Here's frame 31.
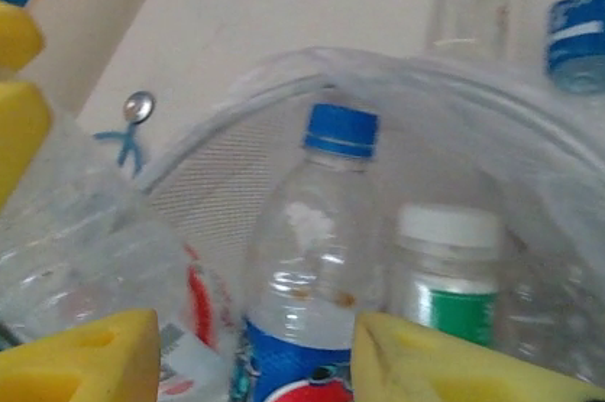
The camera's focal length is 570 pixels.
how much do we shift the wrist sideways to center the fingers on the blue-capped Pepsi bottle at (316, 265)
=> Something like 25 mm to the right.
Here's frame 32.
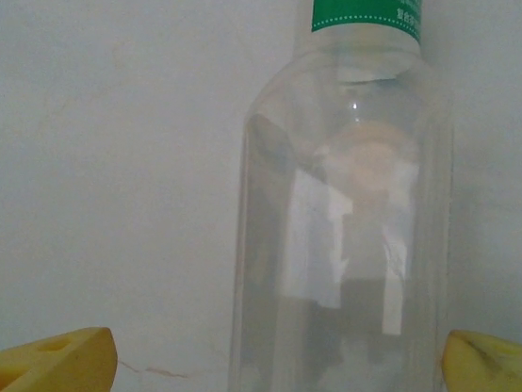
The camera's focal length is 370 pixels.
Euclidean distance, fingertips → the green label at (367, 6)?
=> I'd put it at 97 mm.
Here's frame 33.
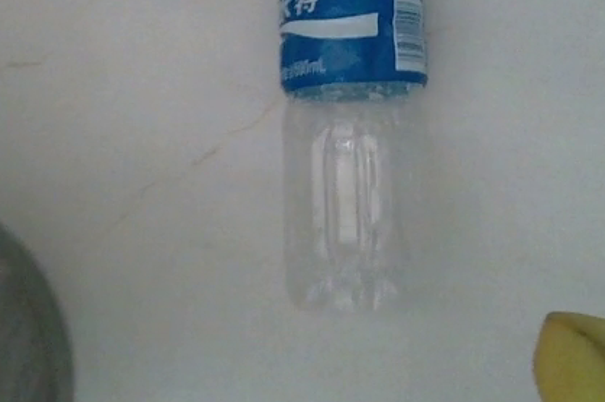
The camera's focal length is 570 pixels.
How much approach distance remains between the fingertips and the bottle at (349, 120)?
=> The bottle at (349, 120): 194 mm.
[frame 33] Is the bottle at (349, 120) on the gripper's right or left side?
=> Right, no doubt.
